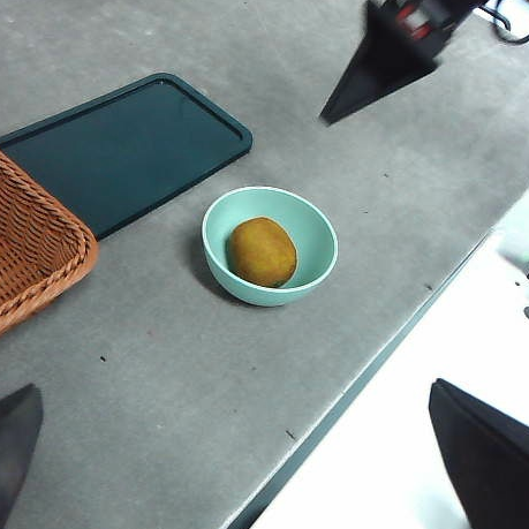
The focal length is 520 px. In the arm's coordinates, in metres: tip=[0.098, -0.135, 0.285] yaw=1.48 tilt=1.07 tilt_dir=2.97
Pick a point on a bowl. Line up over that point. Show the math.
Bowl: at (314, 243)
Spot straight below the gripper: below the picture
Error right in the picture ≈ 0.105 m
Error up in the picture ≈ 0.277 m
Picture right, in the arm's axes = (cos(yaw), sin(yaw)) = (cos(1.48), sin(1.48)) = (0.091, 0.996)
Picture up, in the arm's axes = (-sin(yaw), cos(yaw)) = (-0.996, 0.091)
Move = error right × picture right + error up × picture up = 0.105 × (0.091, 0.996) + 0.277 × (-0.996, 0.091) = (-0.266, 0.130) m
New position = tip + move = (0.098, -0.135) + (-0.266, 0.130) = (-0.168, -0.005) m
Distance to move = √((-0.266)² + 0.130²) = 0.296 m
Lined up to begin with (within 0.02 m)? 0.296 ≥ 0.02, so no
